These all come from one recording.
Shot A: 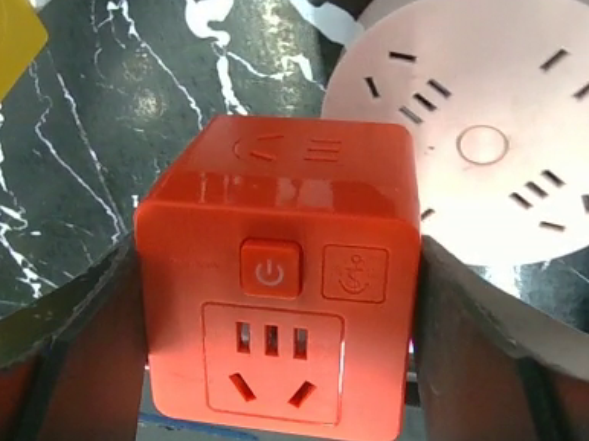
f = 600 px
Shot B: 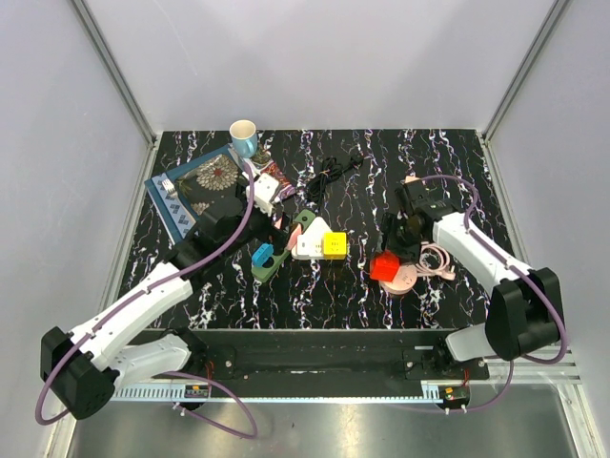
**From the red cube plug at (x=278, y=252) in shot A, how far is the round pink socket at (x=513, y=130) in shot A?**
92 millimetres

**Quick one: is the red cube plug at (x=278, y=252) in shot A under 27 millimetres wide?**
Nope

